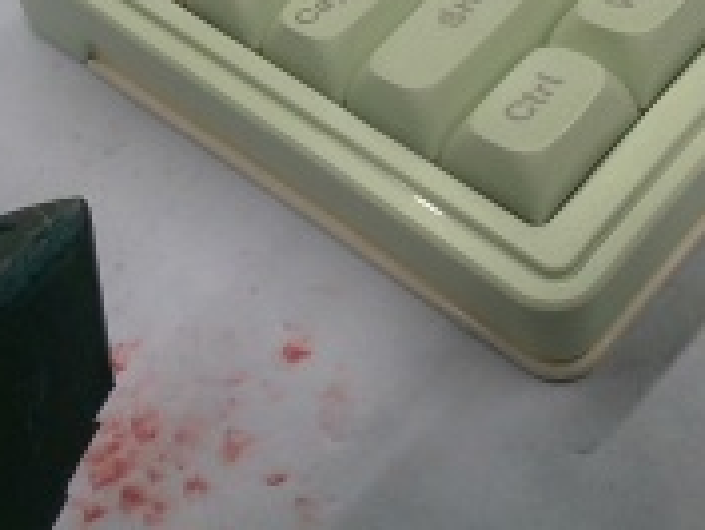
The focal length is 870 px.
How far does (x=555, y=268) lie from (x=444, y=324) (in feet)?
0.093

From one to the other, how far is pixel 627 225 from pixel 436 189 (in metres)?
0.026

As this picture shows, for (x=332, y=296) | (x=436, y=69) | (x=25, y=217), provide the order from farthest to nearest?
(x=332, y=296) → (x=436, y=69) → (x=25, y=217)

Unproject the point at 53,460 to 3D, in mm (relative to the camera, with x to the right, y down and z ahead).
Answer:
(-31, 20, 90)

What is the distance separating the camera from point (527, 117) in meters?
0.114

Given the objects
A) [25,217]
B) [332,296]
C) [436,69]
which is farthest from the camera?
[332,296]

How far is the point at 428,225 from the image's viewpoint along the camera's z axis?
4.69 inches

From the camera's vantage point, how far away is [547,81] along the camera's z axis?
11.6 centimetres

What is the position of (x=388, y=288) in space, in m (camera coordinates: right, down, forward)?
(0.006, 0.004, 0.141)

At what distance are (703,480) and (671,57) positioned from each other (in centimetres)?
5.8

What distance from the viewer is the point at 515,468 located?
12.0 cm

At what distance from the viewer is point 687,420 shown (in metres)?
0.117

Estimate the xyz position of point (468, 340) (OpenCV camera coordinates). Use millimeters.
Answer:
(18, 12, 132)

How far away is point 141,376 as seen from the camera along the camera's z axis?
14.5 cm

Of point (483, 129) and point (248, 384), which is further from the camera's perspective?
point (248, 384)

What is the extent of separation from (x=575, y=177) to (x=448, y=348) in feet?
0.110

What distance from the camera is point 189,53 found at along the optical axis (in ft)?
0.475

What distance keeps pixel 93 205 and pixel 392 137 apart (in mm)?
70

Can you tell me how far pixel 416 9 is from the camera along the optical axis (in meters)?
0.128

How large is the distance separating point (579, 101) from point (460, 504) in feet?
0.188

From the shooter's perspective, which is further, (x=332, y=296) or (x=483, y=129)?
(x=332, y=296)

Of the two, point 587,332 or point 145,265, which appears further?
point 145,265

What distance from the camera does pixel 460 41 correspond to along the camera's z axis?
0.122 meters
